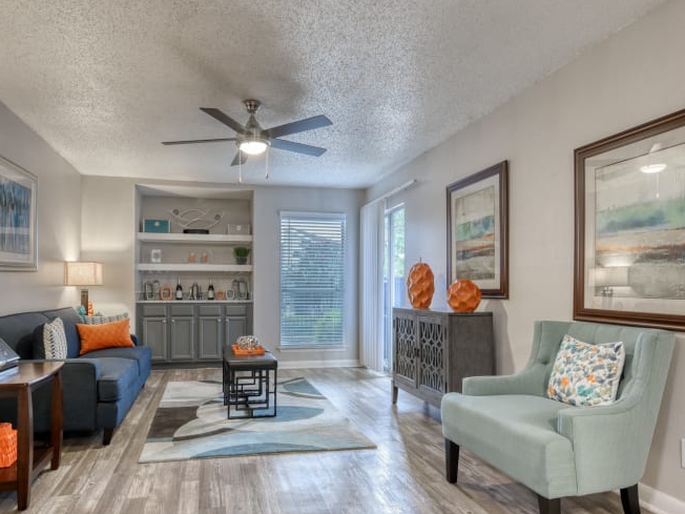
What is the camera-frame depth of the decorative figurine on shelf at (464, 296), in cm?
377.9
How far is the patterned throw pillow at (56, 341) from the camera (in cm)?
369.5
